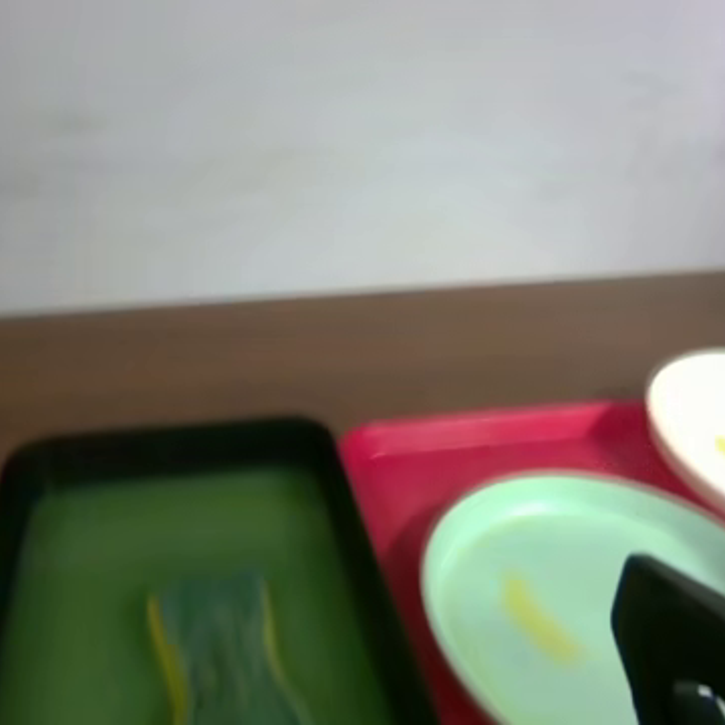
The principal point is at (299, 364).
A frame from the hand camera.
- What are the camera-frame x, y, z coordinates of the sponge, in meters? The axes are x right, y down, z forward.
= (-0.042, 0.112, 0.293)
